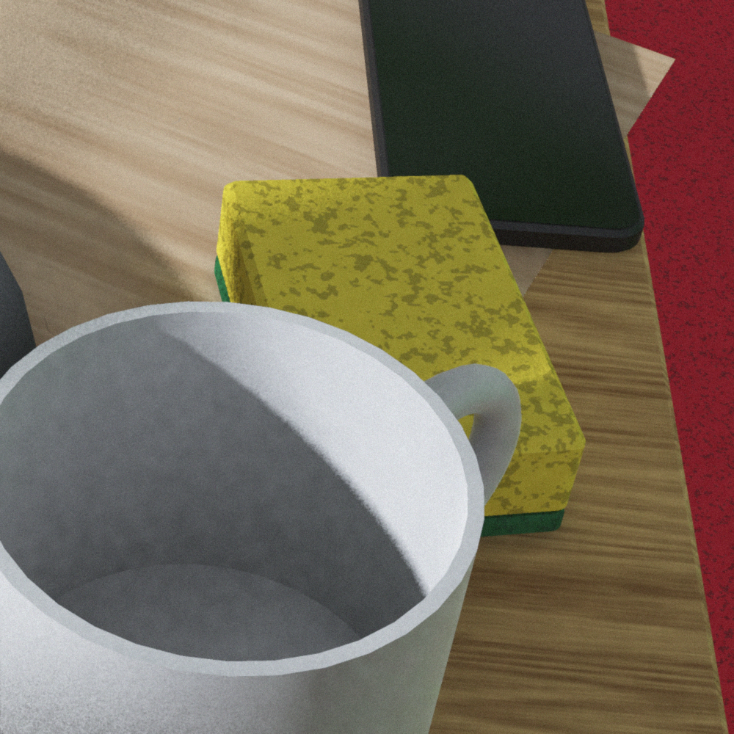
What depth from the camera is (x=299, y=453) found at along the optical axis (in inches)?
15.37

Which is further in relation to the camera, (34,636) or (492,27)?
(492,27)

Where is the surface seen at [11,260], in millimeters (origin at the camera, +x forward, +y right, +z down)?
(490, -91, -27)

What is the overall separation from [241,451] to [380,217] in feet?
0.34

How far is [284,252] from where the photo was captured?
460 millimetres

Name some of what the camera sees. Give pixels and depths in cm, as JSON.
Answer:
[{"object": "mug", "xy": [235, 525], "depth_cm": 40.9}]

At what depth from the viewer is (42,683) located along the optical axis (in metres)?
0.32

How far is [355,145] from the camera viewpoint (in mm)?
549

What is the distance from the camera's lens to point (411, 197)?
484 millimetres

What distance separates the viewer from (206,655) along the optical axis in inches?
15.70

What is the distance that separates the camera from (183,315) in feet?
1.21

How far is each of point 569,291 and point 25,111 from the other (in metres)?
0.16

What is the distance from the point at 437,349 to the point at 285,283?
0.04 meters

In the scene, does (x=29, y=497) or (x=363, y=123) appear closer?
(x=29, y=497)

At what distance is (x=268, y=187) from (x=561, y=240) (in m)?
0.09

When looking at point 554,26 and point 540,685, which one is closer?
point 540,685

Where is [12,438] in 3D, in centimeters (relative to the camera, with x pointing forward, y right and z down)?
(35.5, -6.5, 1.3)

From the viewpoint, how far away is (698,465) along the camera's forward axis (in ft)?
5.16
